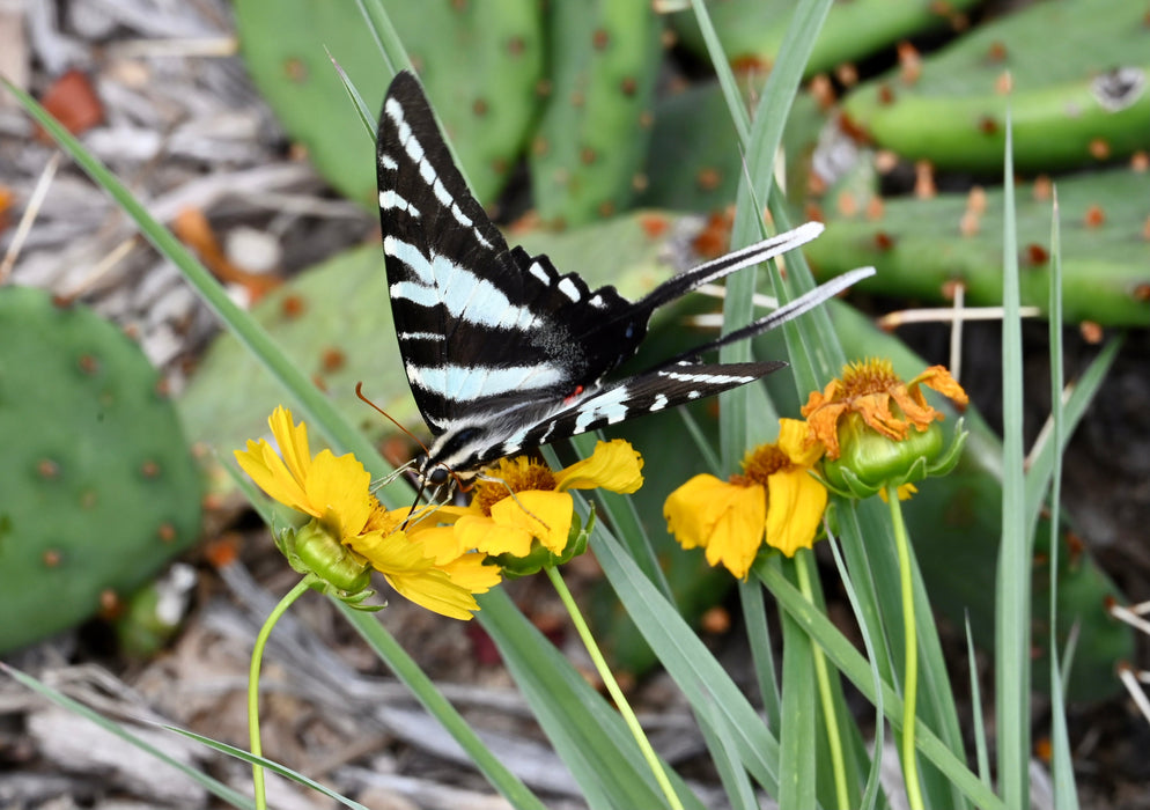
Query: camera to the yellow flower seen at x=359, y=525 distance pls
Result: ~17.4cm
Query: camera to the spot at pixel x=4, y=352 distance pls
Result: ~28.5cm
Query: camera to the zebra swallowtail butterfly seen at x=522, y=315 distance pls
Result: ~21.6cm
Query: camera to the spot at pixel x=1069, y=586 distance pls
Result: ~26.0cm
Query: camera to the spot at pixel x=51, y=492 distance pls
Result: ~28.9cm
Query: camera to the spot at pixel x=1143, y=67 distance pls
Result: ~29.5cm
